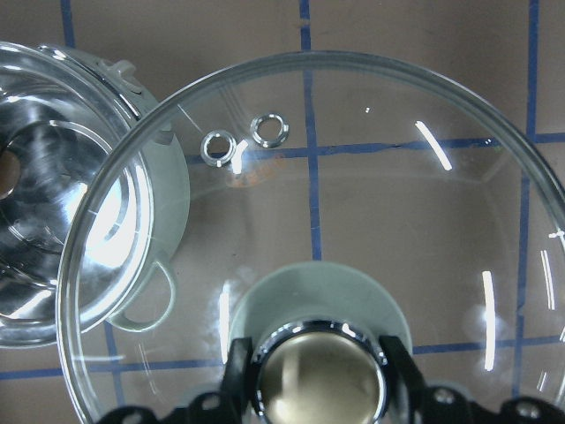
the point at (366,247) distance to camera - 456 mm
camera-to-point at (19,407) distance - 483 mm
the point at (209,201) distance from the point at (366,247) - 180 mm
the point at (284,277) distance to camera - 160 mm
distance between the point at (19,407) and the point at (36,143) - 325 mm
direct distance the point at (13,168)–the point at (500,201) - 502 mm
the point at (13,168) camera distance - 395 mm
